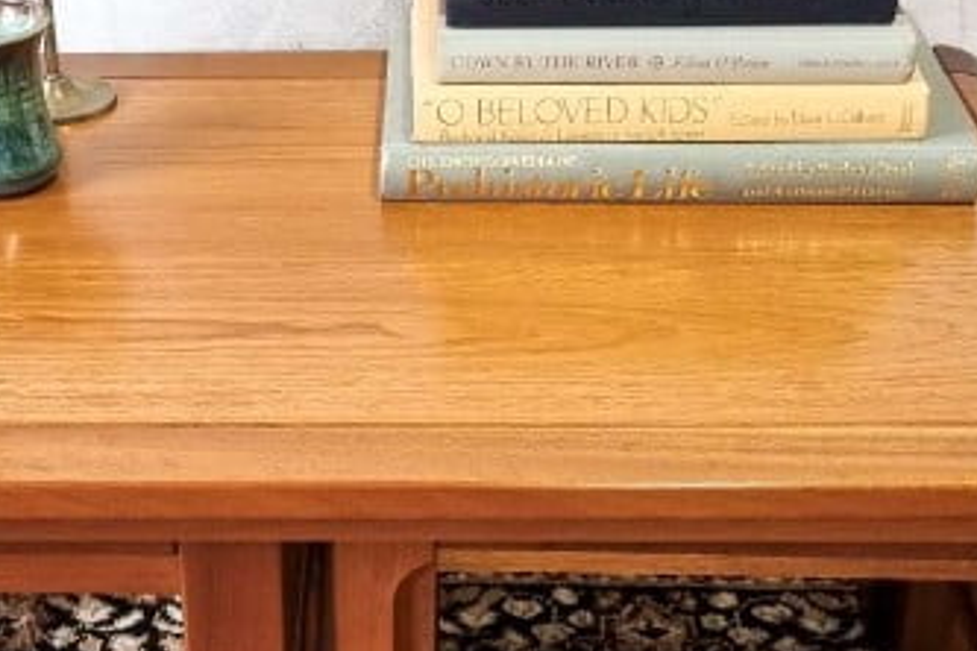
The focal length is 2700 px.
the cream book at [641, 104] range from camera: 50 inches.
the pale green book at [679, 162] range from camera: 50 inches.
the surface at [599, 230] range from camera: 50 inches.
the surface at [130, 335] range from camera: 47 inches.
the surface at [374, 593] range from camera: 45 inches.
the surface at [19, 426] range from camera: 45 inches.
